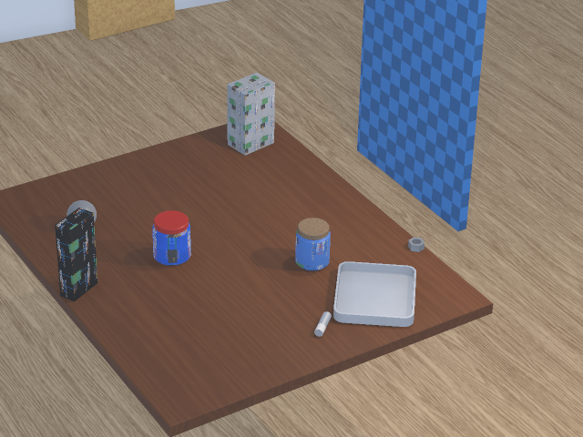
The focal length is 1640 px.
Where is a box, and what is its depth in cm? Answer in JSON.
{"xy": [250, 113], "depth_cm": 394.8}
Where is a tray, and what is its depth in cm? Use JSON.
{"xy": [375, 294], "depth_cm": 352.8}
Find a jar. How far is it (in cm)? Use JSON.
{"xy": [171, 238], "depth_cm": 356.1}
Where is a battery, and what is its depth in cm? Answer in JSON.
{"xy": [322, 323], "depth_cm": 341.4}
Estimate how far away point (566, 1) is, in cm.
627.1
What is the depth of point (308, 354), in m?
3.356
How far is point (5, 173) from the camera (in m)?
5.176
